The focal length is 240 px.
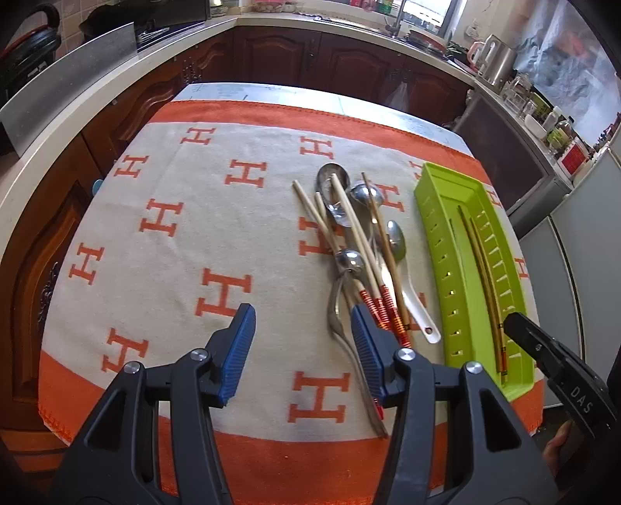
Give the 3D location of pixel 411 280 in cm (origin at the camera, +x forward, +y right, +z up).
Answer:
(23.2, 11.3, -3.8)

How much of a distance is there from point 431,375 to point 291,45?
1072 mm

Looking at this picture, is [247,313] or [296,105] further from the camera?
[296,105]

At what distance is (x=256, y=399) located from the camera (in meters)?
0.157

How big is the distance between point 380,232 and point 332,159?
0.445ft

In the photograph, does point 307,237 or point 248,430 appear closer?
point 248,430

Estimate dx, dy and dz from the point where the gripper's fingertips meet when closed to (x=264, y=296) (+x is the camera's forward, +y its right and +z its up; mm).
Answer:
(72, -35, -10)

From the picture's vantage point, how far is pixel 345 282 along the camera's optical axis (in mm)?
211

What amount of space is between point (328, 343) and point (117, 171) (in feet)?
1.124

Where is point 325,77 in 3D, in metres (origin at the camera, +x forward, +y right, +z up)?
(0.839, 0.093, 0.712)

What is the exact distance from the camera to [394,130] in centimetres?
38.1

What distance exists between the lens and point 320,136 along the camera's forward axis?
331mm

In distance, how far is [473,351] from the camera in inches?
6.00

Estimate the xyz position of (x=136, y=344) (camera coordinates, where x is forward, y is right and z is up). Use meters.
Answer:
(0.158, -0.147, -0.087)

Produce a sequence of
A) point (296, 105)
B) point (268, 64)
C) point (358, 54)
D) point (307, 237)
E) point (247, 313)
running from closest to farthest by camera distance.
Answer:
point (247, 313), point (307, 237), point (296, 105), point (358, 54), point (268, 64)

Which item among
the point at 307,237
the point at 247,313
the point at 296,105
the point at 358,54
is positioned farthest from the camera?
the point at 358,54

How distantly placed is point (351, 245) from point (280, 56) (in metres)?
0.945

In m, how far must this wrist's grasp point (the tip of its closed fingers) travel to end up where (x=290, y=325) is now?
0.072

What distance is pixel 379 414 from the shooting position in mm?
156

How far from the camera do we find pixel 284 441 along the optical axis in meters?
0.141

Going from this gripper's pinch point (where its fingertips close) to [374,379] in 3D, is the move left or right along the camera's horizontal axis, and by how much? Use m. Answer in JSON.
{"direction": "right", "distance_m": 0.025}

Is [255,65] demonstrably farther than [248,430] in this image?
Yes

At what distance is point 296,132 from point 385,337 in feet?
1.041

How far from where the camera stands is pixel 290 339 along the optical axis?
0.187 m

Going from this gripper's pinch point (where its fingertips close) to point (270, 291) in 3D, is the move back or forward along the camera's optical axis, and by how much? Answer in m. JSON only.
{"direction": "forward", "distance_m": 0.075}

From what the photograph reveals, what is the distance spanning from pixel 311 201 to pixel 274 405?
20.4cm

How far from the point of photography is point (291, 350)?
182mm
